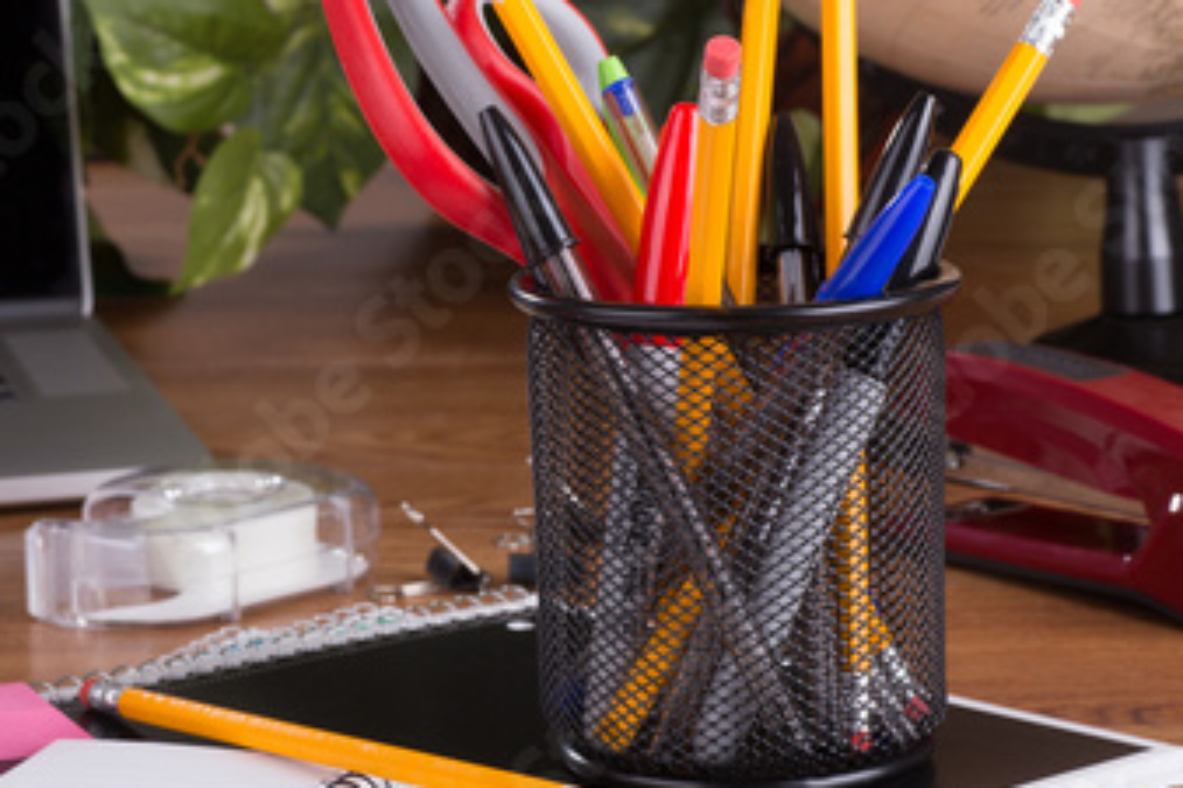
The physical length of the tape dispenser at x=201, y=544 comes to roughly 9.1 cm.
The segment joining the spiral notebook at x=439, y=712 and the yellow pencil at x=341, y=751 has a length of 5.7 cm.
The z-distance from the camera to the spiral notebook at x=439, y=712 is 78.9 cm.
